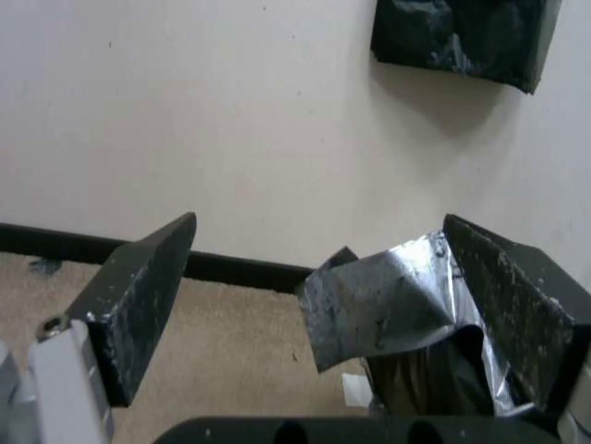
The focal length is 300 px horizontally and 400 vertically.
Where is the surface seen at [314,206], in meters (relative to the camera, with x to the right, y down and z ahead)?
(0.043, -0.028, 0.633)

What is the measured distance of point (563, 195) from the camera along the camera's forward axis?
2.068ft

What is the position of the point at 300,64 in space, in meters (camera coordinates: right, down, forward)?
(0.010, -0.218, 0.547)

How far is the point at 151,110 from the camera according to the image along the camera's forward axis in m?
0.583

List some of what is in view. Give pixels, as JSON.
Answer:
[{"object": "bag", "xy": [382, 308]}]

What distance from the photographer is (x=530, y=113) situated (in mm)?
574

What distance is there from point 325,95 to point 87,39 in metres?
0.446

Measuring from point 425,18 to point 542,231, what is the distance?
0.456 m

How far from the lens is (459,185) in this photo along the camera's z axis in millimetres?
620

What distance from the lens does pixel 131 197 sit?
63.2 cm

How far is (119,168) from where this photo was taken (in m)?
0.617

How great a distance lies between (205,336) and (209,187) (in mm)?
223

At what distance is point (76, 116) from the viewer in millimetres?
593

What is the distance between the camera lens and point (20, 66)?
1.835 feet

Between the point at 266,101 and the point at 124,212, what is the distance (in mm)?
359
